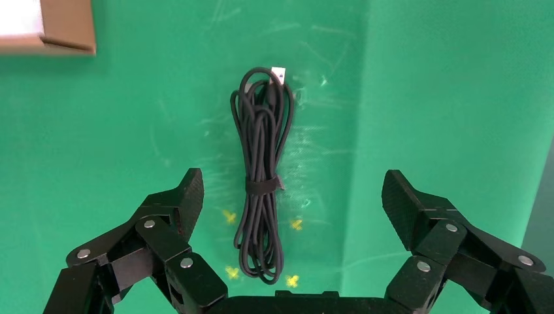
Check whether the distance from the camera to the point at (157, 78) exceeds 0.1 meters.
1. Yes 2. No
1
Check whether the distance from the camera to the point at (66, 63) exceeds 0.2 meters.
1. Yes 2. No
1
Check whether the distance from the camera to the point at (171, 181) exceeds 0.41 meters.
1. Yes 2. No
2
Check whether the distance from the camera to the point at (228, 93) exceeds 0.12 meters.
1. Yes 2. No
1
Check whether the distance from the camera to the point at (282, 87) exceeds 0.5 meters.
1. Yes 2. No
2
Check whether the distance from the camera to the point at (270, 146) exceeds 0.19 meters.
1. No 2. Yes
2
